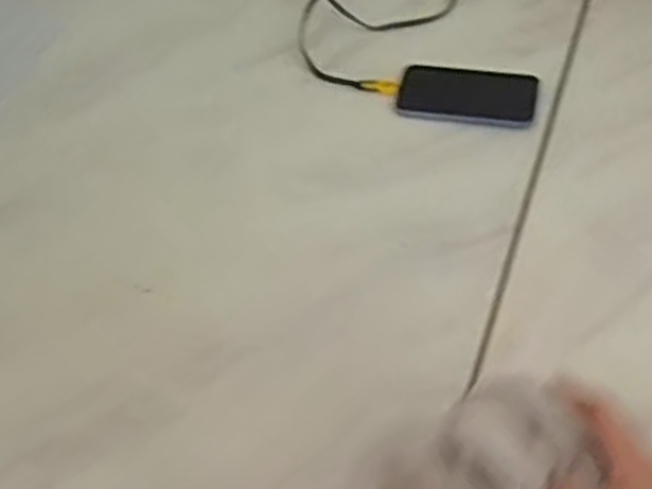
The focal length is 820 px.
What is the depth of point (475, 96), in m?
0.843
